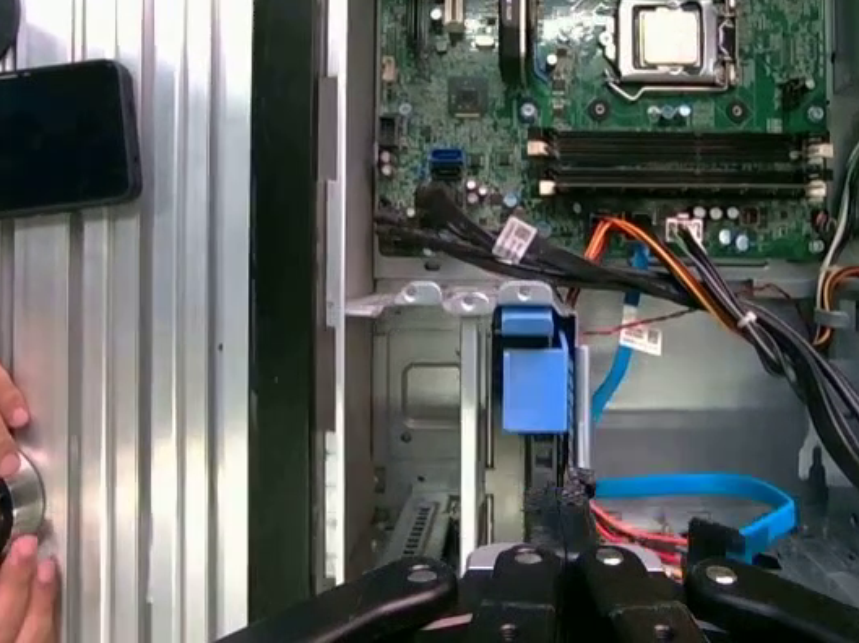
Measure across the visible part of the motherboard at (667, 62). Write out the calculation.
True size ≈ 24.3 cm
Endpoints: (380, 62), (827, 62)
Size in pixels = 827 - 380 = 447 px
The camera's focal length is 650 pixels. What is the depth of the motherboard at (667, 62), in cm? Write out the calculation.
Distance from the camera = focal length × true size / size in pixels = 650 × 24.3 / 447 = 35.3 cm
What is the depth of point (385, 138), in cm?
33.8
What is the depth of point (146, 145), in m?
0.360
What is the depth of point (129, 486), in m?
0.359
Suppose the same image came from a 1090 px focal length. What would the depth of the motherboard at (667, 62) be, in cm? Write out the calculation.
Distance from the camera = focal length × true size / size in pixels = 1090 × 24.3 / 447 = 59.3 cm
